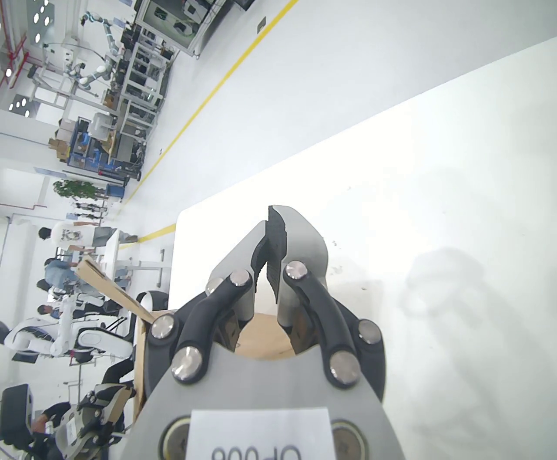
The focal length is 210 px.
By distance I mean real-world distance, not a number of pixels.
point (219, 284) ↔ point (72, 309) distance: 7.1 ft
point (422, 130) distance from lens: 0.7 ft
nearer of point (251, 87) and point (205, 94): Point (251, 87)
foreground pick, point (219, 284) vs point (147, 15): Point (219, 284)
